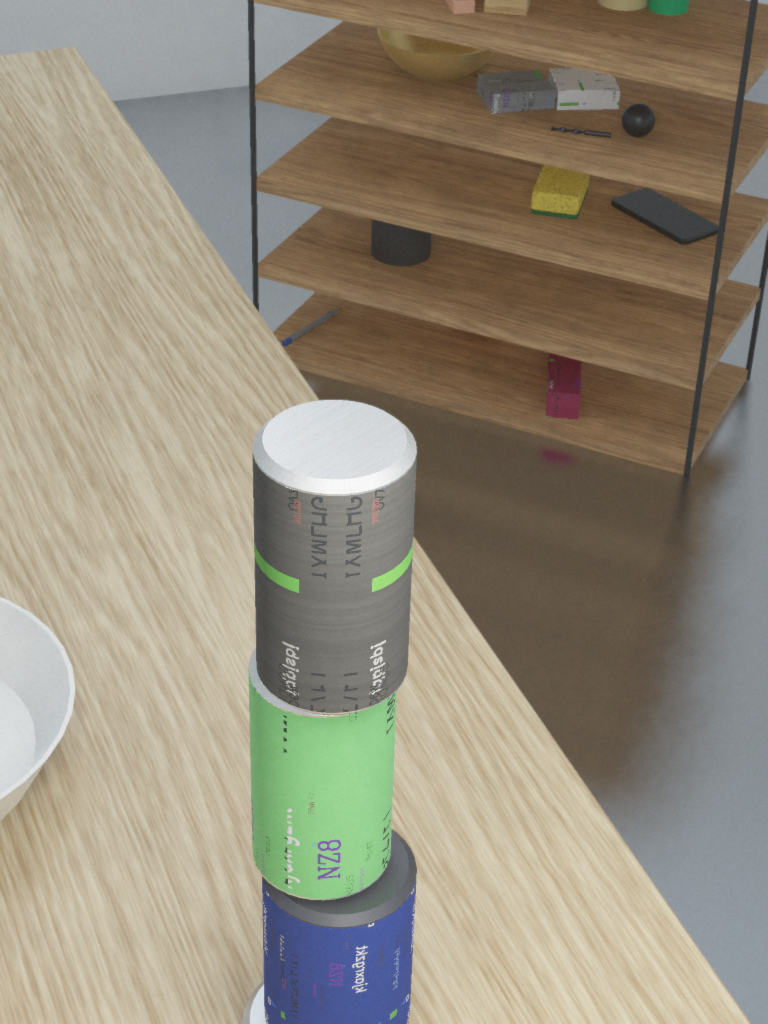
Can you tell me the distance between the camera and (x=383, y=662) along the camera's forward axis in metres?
0.80

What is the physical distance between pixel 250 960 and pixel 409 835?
5.18 inches

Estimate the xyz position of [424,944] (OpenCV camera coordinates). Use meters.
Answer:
(0.022, 0.240, 1.055)

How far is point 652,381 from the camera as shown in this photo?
2.69 meters

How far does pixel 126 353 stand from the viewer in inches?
61.49

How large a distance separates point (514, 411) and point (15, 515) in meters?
1.33

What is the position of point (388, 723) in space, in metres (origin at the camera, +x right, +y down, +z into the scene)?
(0.002, 0.094, 0.841)

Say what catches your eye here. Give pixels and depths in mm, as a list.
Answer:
- can [342,950]: 888 mm

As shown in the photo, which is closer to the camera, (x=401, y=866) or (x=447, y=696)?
(x=401, y=866)

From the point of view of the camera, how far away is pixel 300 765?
2.732ft

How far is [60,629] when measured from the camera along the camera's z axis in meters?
1.27

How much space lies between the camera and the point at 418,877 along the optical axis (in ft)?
3.60

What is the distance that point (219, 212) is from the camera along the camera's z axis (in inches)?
122.85

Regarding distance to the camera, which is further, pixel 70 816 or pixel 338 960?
pixel 70 816

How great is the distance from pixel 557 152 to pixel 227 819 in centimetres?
142.3

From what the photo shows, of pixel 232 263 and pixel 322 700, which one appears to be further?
pixel 232 263

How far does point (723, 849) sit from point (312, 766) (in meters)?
1.23

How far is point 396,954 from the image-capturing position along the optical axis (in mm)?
908
